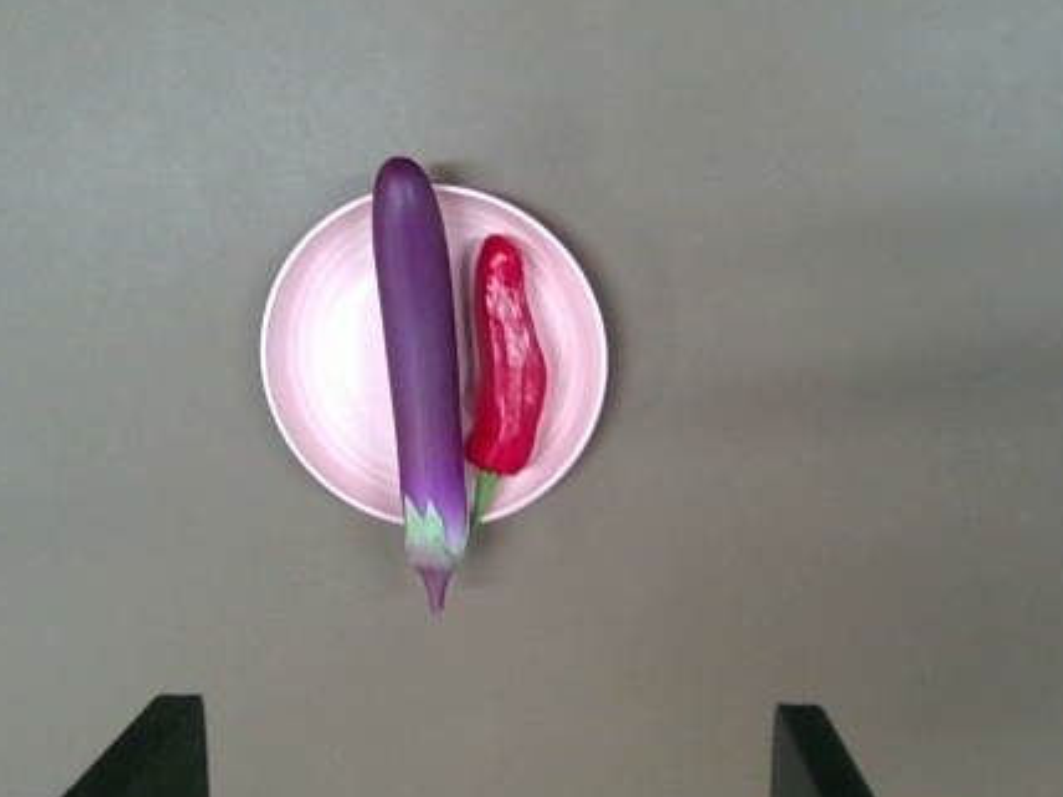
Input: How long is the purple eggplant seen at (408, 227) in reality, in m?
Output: 0.233 m.
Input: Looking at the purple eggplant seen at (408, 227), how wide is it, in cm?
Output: 3.6 cm.
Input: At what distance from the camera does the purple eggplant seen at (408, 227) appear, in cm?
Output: 49.7 cm.
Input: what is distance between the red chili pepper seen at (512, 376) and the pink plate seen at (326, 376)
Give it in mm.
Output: 119 mm.
